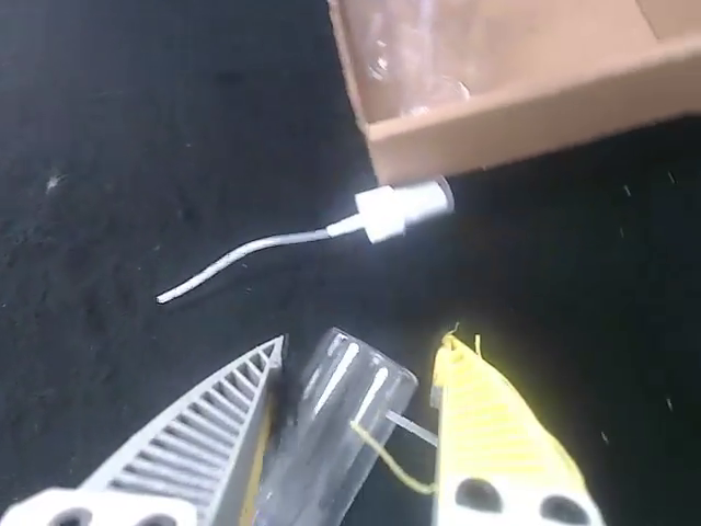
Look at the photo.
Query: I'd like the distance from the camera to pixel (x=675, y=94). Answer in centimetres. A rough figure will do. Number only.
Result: 21
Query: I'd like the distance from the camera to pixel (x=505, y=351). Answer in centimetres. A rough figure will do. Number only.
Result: 22
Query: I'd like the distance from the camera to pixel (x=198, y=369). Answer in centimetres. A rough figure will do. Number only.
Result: 25
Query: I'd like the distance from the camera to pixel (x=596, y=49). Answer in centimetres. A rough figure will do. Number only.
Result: 26
